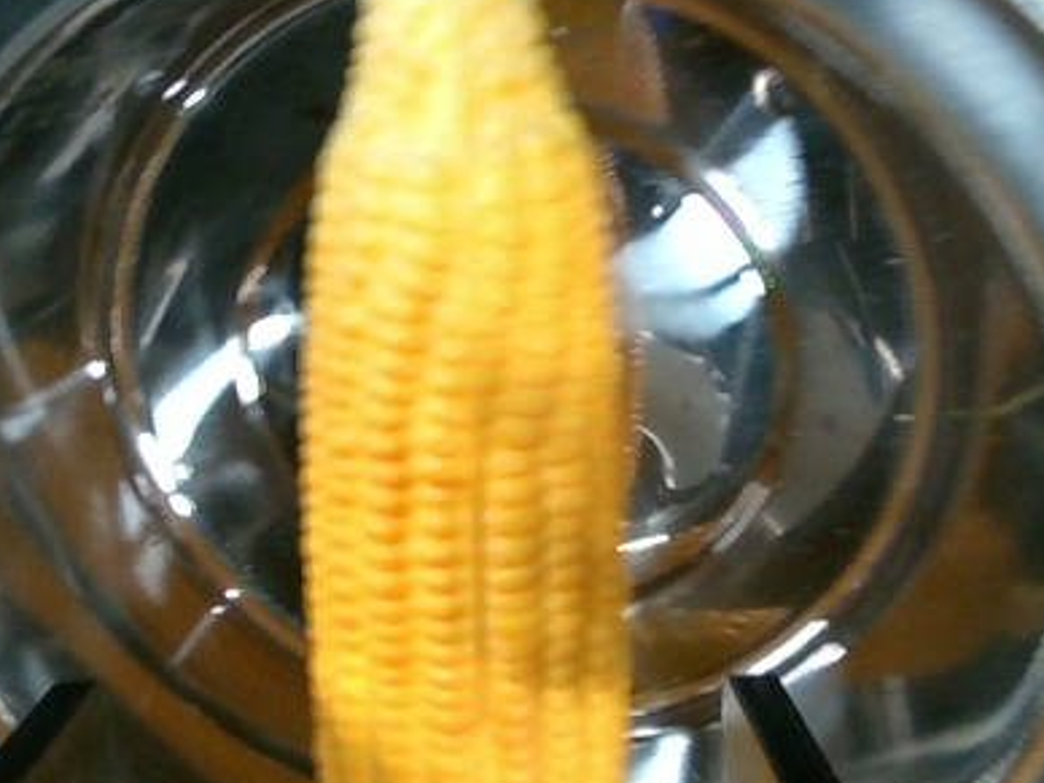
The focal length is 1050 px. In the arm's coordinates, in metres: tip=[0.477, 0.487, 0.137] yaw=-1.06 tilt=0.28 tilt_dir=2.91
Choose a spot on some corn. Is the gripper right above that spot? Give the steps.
Corn: at (464, 482)
Going straight down, the gripper lands at: (422, 690)
Error right in the picture ≈ 0.007 m
Error up in the picture ≈ 0.036 m
Picture right, in the arm's axes = (cos(yaw), sin(yaw)) = (cos(-1.06), sin(-1.06)) = (0.489, -0.872)
Picture up, in the arm's axes = (-sin(yaw), cos(yaw)) = (0.872, 0.489)
Move = error right * picture right + error up * picture up = 0.007 * (0.489, -0.872) + 0.036 * (0.872, 0.489) = (0.035, 0.011) m
Goal = tip + move = (0.477, 0.487) + (0.035, 0.011) = (0.512, 0.498) m
Distance to move = sqrt(0.035^2 + 0.011^2) = 0.037 m
Lined up (within 0.02 m)? 0.037 >= 0.02, so no
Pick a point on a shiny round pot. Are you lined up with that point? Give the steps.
Shiny round pot: at (959, 482)
Going straight down, the gripper lands at: (422, 690)
Error right in the picture ≈ 0.095 m
Error up in the picture ≈ 0.008 m
Picture right, in the arm's axes = (cos(yaw), sin(yaw)) = (cos(-1.06), sin(-1.06)) = (0.489, -0.872)
Picture up, in the arm's axes = (-sin(yaw), cos(yaw)) = (0.872, 0.489)
Move = error right * picture right + error up * picture up = 0.095 * (0.489, -0.872) + 0.008 * (0.872, 0.489) = (0.053, -0.079) m
Goal = tip + move = (0.477, 0.487) + (0.053, -0.079) = (0.530, 0.408) m
Distance to move = sqrt(0.053^2 + (-0.079)^2) = 0.095 m
Lined up (within 0.02 m)? 0.095 >= 0.02, so no
